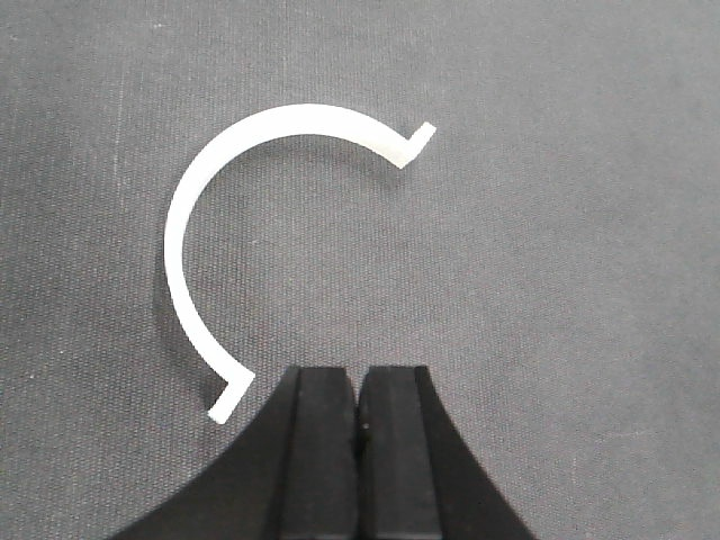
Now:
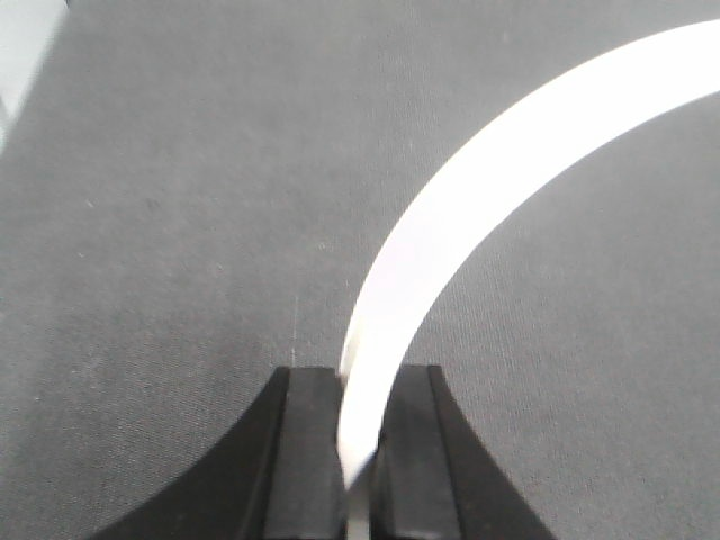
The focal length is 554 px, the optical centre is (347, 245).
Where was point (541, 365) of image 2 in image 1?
[401, 191]
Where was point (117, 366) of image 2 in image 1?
out of view
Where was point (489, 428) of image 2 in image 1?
[338, 254]
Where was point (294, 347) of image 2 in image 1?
[116, 154]
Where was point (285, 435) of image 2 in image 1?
on the gripper
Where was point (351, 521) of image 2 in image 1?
moved
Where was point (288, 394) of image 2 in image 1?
on the gripper
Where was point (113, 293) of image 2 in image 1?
out of view
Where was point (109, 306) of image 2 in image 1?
out of view
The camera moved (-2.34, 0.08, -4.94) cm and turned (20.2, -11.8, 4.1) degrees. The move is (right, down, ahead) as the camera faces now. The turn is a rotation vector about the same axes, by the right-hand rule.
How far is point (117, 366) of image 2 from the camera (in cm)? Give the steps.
Same point in image 1: out of view, so can't triangulate
Estimated depth ≈ 35.2 cm
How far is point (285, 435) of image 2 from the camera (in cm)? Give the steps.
Same point in image 1: it moves with the camera, so can't triangulate
Estimated depth ≈ 9.0 cm
